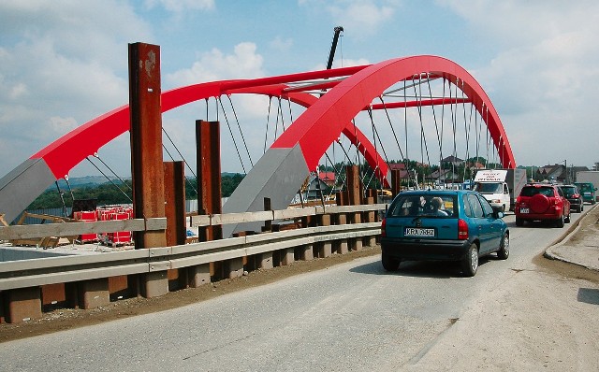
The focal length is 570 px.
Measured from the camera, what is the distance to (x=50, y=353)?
5391 millimetres

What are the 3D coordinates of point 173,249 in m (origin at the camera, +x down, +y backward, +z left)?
(0.91, -8.20, 1.81)

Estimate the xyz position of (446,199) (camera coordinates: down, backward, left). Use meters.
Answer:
(0.25, -10.38, -2.69)

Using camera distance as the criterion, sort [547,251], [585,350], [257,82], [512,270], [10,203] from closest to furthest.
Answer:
[585,350] < [512,270] < [547,251] < [10,203] < [257,82]

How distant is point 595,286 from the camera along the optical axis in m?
9.25

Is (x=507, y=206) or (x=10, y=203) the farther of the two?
(x=507, y=206)

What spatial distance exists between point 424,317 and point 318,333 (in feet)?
4.91

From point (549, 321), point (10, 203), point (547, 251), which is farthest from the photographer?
point (10, 203)

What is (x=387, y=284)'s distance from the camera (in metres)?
9.18

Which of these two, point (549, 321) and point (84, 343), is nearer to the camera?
point (84, 343)

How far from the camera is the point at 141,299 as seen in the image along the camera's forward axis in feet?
25.8

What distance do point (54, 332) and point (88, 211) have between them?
17748 mm

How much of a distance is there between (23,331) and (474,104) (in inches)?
1294

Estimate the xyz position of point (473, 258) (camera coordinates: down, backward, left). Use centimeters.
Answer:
(129, -1014, -309)

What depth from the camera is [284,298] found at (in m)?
8.02

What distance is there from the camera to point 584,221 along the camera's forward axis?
26703 millimetres

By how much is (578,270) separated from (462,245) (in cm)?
281

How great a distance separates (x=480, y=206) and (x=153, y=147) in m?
6.54

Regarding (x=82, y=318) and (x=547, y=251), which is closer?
(x=82, y=318)

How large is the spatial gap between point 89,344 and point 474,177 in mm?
31046

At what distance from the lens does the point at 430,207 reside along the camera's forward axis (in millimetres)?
10328

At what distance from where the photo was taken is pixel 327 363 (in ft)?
16.6

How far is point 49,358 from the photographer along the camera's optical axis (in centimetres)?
524
